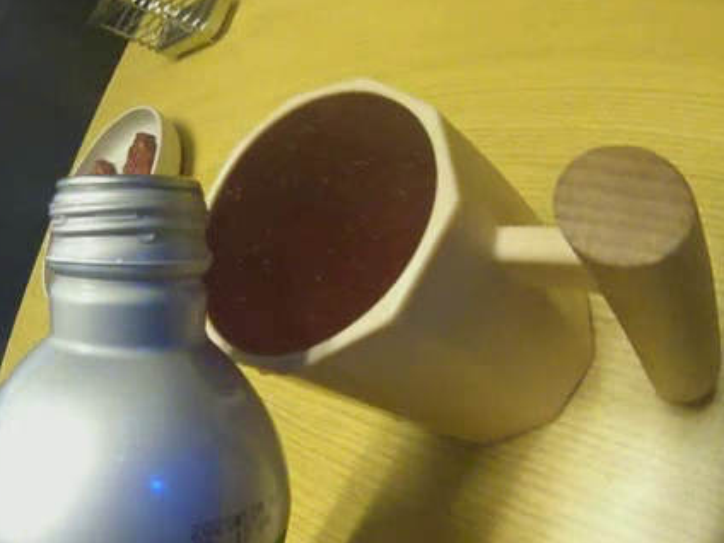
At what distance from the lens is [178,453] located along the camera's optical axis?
7.3 centimetres

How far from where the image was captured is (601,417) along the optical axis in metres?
0.168

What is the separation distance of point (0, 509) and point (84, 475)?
16 mm

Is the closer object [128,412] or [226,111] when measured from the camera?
[128,412]

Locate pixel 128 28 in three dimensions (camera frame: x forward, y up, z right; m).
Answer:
(0.495, 0.301, -0.193)

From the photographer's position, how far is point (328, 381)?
118 millimetres

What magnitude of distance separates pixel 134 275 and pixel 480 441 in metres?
0.142

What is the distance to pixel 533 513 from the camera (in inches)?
6.48

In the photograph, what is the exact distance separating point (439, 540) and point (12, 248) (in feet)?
2.197

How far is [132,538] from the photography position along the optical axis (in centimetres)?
6.4

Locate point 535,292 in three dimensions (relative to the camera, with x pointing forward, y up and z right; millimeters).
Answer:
(128, -3, 41)

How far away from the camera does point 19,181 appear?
0.644 meters

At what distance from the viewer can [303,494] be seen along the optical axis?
221 millimetres

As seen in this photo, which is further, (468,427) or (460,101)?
(460,101)

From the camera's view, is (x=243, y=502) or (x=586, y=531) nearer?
(x=243, y=502)

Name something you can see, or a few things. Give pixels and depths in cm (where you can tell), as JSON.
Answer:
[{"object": "small wire rack", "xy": [157, 5]}, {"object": "silver aluminium bottle", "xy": [123, 511], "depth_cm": 6.5}, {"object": "small bowl", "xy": [135, 149], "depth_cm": 43.7}, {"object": "cream cup", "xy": [408, 263]}]

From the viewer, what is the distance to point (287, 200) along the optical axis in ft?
0.518

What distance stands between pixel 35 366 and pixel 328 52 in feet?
1.100
